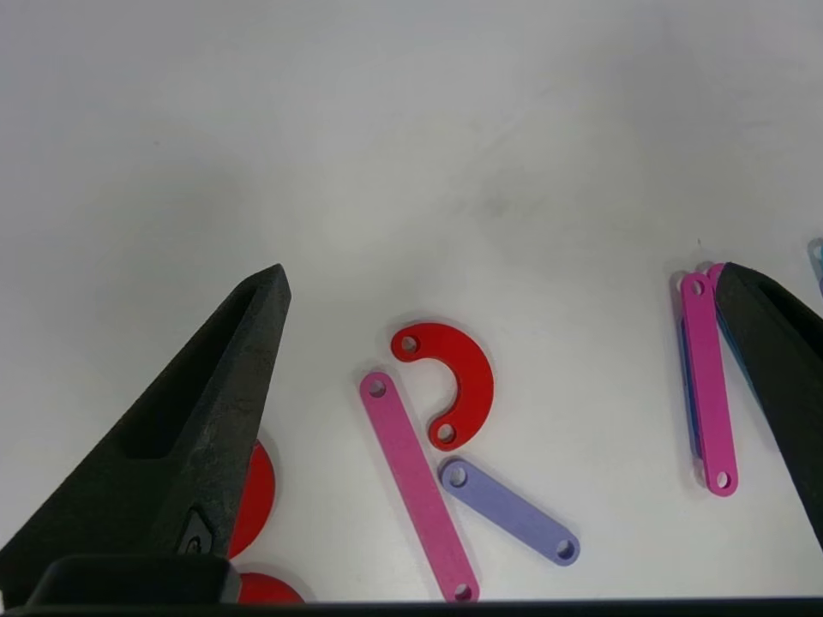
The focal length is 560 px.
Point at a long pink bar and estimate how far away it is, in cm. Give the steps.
Pixel: (699, 302)
Edges: (693, 272), (722, 495)
Span in pixels = √((722 - 693)² + (495 - 272)²) = 225 px
True span ≈ 13.0 cm
Depth = focal length · true span / span in pixels = 560 · 13.0 / 225 = 32.4 cm
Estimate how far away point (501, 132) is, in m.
0.328
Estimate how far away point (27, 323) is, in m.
0.260
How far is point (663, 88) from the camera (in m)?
0.358
